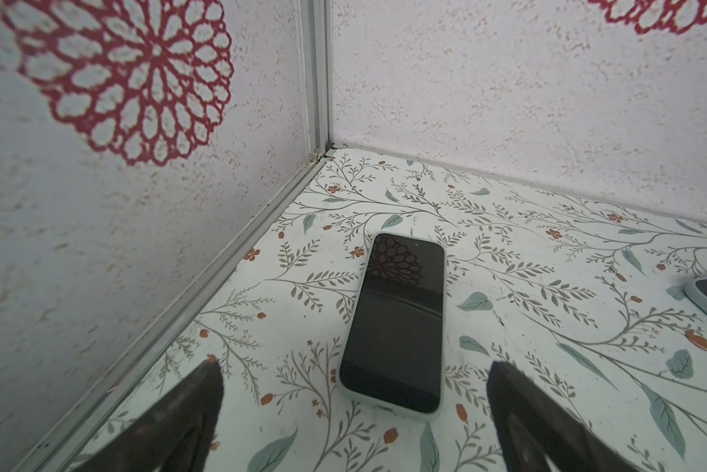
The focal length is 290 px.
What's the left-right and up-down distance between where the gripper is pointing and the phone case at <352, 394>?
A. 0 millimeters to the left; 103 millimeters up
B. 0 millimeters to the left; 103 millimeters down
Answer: B
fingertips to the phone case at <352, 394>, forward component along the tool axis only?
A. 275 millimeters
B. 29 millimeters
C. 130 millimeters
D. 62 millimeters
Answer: D
